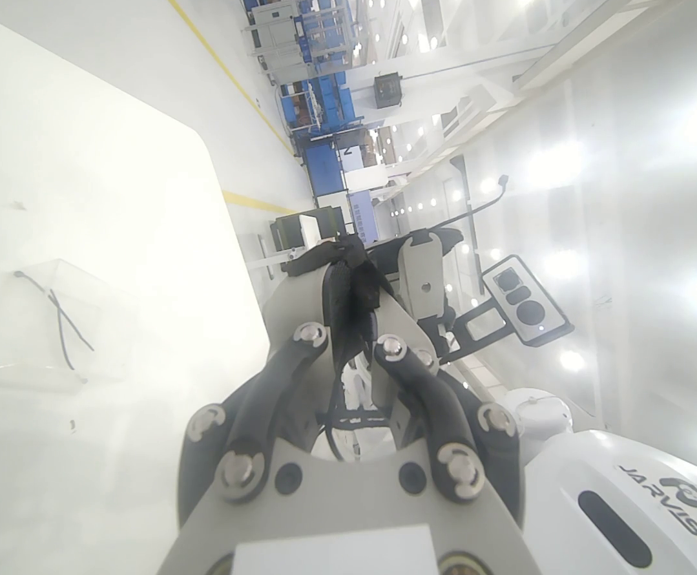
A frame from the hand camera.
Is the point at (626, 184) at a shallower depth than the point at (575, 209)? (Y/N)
Y.

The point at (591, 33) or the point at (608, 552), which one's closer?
The point at (608, 552).

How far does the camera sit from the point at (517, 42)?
About 436 cm.

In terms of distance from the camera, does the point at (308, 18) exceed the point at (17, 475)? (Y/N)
Y.

